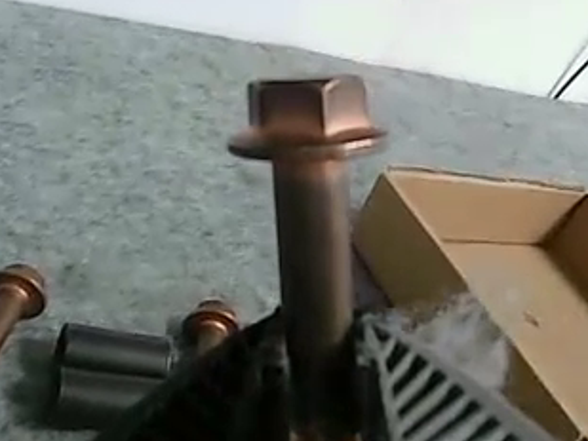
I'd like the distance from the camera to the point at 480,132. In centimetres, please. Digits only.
58.3

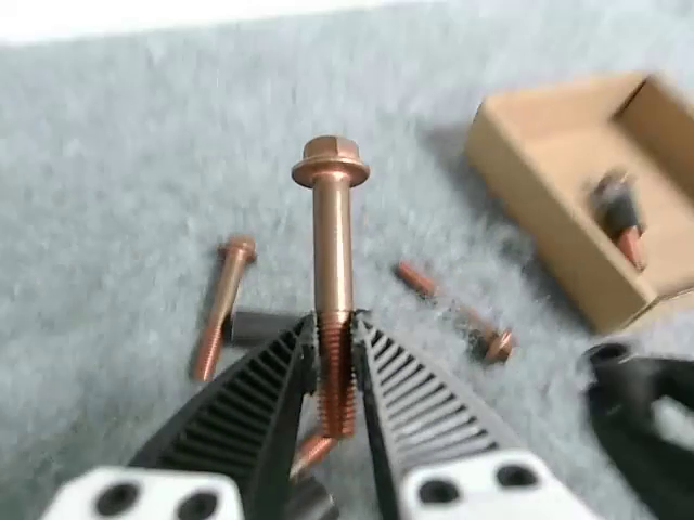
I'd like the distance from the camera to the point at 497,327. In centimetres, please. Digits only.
25.6

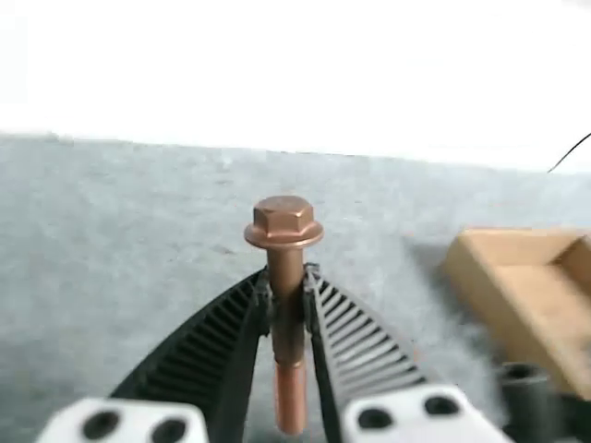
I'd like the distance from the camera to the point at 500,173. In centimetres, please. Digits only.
59.2

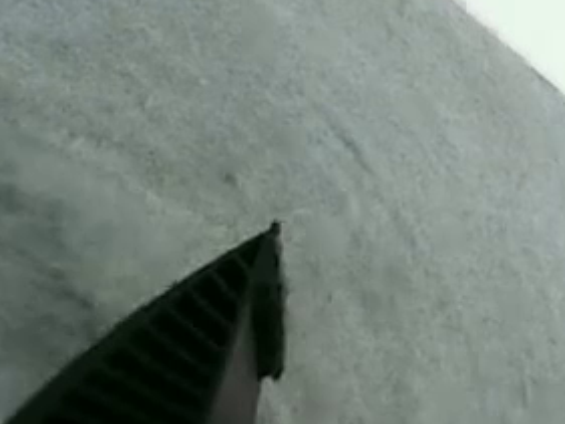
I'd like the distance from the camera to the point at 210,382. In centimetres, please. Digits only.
10.5

